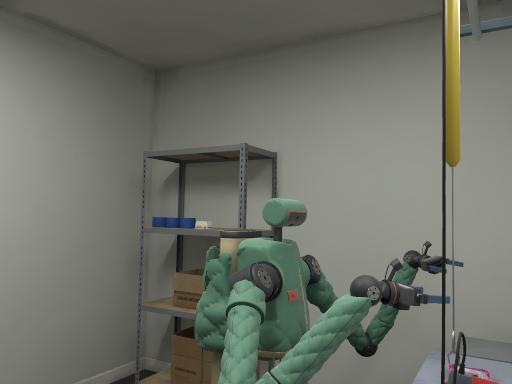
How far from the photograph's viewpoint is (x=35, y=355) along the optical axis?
9.212ft

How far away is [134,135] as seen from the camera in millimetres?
3583

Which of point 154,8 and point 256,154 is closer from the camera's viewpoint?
point 154,8

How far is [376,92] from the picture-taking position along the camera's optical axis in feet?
9.131

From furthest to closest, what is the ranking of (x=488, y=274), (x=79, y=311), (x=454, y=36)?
(x=79, y=311), (x=488, y=274), (x=454, y=36)

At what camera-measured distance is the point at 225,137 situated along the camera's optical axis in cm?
337.3

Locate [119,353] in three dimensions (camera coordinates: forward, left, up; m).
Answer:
(3.418, 1.100, -1.301)

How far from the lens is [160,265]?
11.934 ft

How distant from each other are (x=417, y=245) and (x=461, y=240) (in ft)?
0.811

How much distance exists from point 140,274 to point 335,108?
72.63 inches

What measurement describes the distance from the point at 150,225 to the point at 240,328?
2.561 m

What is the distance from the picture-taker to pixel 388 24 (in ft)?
9.087

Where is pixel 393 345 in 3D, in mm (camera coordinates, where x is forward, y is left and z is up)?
(2635, -854, -954)

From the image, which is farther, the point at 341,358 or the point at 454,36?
the point at 341,358

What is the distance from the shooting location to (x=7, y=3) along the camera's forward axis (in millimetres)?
2604

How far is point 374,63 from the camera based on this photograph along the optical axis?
2.801 metres

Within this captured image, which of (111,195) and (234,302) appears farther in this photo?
(111,195)

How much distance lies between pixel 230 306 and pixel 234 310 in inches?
1.18

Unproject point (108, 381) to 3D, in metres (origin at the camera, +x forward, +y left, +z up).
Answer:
(3.303, 1.149, -1.476)

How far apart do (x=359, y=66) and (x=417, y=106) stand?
1.591 ft

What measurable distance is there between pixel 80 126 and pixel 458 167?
258.8 centimetres

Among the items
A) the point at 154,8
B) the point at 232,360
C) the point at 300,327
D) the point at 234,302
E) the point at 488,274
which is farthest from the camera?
the point at 154,8

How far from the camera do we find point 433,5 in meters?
2.522
